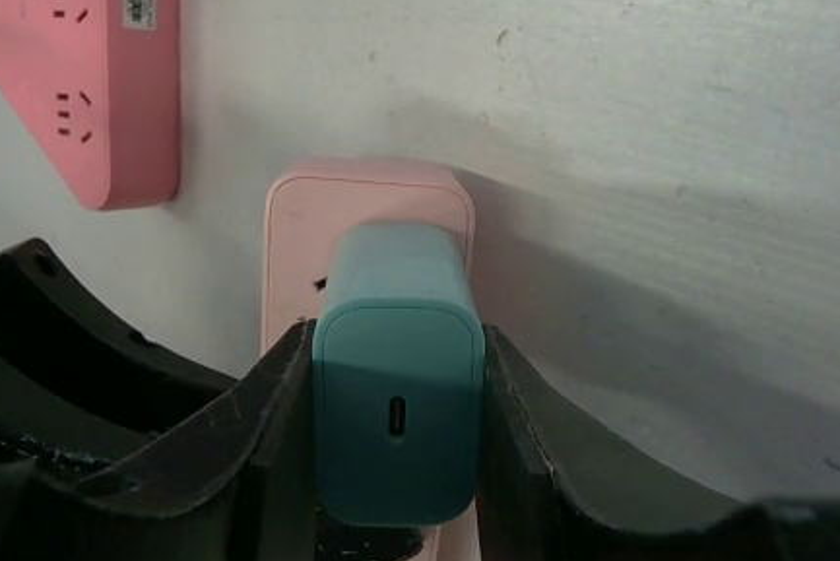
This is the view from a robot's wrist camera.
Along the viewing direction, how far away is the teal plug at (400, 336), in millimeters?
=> 121 mm, roughly.
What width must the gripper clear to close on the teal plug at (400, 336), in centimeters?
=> About 2.7 cm.
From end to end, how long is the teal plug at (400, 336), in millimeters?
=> I'd guess 58 mm.
